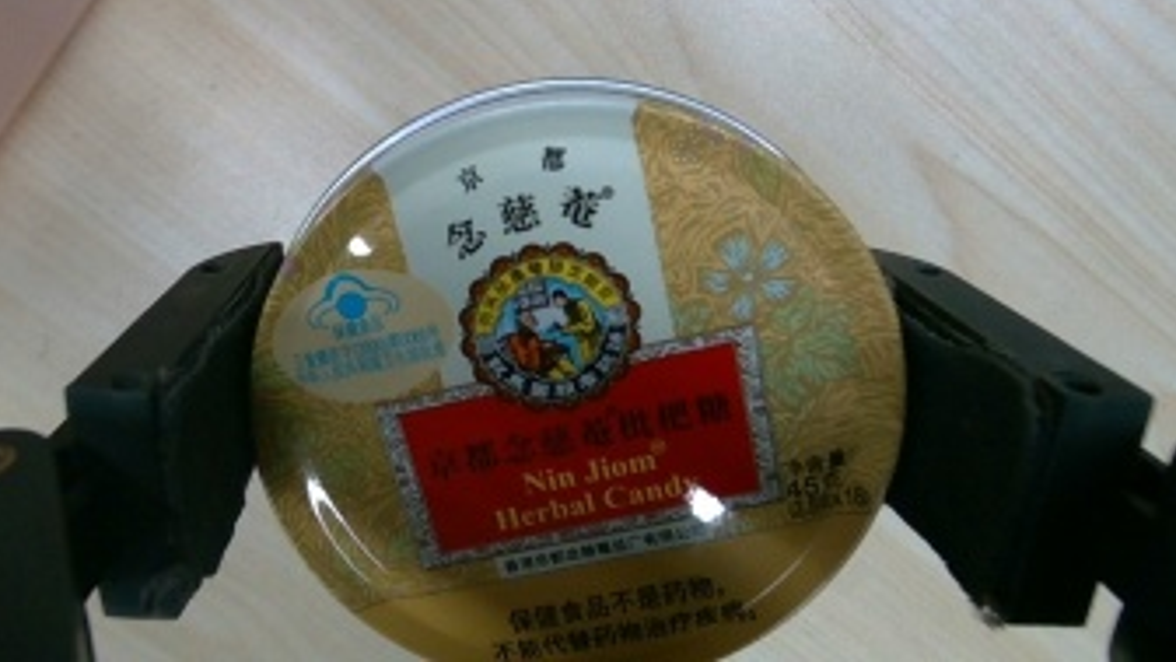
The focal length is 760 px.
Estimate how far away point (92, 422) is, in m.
0.063
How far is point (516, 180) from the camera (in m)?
0.066
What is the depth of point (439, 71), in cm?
16.0
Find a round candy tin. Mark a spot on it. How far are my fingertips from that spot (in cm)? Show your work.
Where the fingertips would meet: pixel (549, 285), depth ≈ 11.2 cm
Round candy tin: pixel (579, 352), depth ≈ 6.9 cm
Ahead = object depth − fingertip depth = 6.9 − 11.2 = -4.3 cm
Right of the fingertips ≈ -0.1 cm
Down from the fingertips ≈ 0.4 cm
Straight-line distance = √(ahead² + right² + down²) = √((-4.3)² + (-0.1)² + 0.4²) = 4.3 cm
